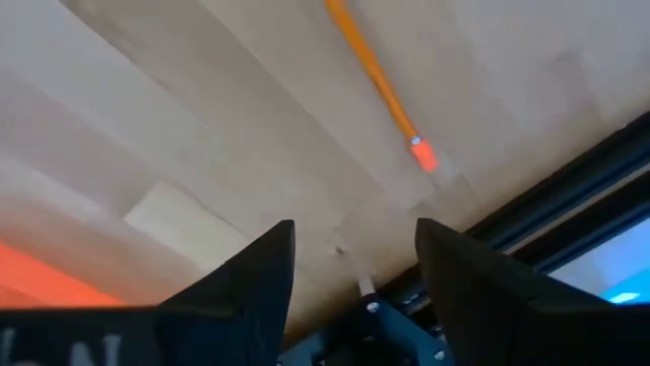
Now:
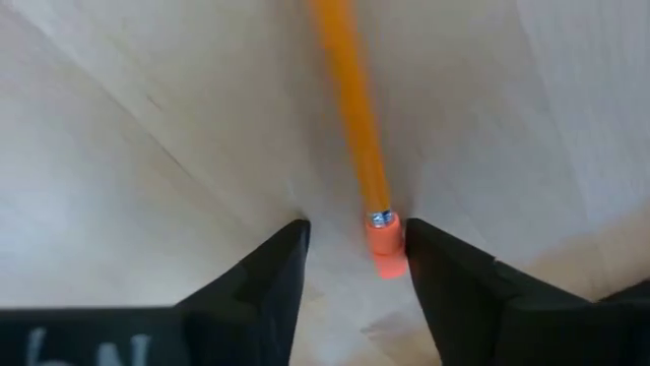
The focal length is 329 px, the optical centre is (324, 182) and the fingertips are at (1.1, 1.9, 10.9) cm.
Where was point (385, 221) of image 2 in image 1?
[419, 140]
